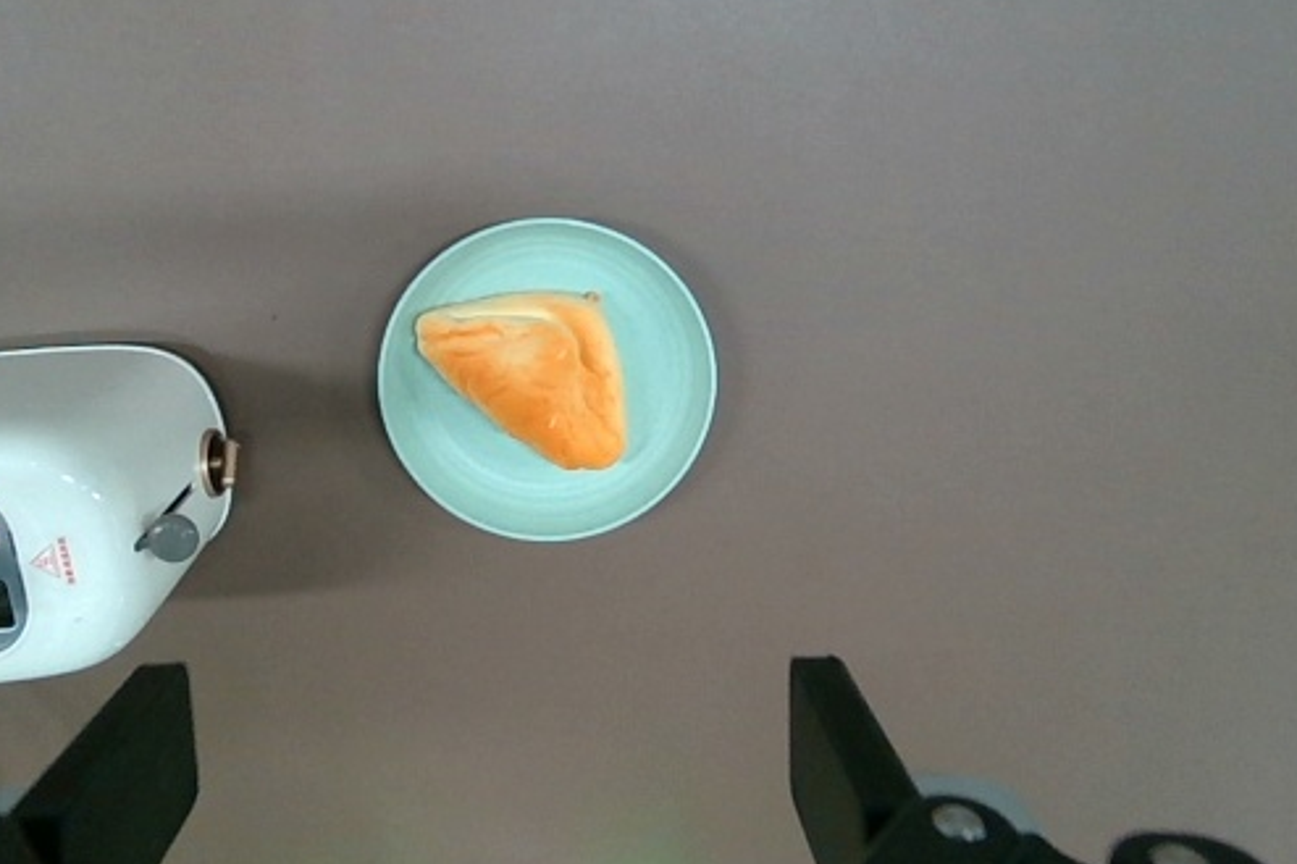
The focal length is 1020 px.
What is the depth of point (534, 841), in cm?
70.9
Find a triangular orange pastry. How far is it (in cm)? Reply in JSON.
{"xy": [529, 355], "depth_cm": 58.9}
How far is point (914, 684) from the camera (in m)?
0.684
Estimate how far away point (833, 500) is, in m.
0.653
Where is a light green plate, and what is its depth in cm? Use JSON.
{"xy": [463, 460], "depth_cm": 64.0}
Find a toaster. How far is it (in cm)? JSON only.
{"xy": [95, 453], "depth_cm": 48.4}
